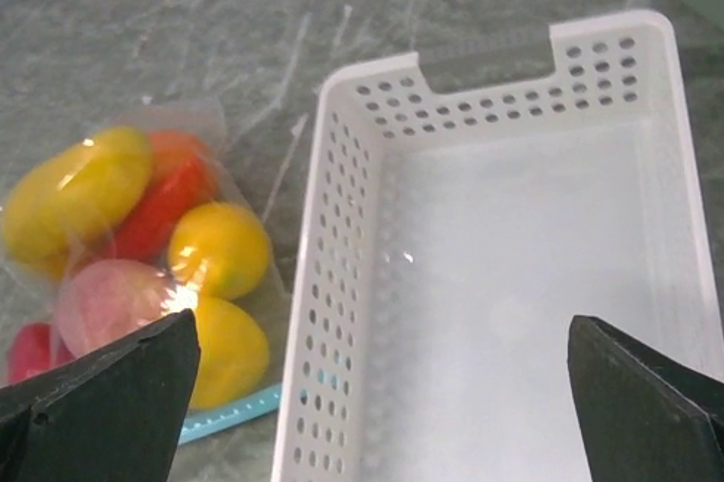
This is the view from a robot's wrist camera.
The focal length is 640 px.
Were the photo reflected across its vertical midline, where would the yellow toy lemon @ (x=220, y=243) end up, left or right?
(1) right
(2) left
1
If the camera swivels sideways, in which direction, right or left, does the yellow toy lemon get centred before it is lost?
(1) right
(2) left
2
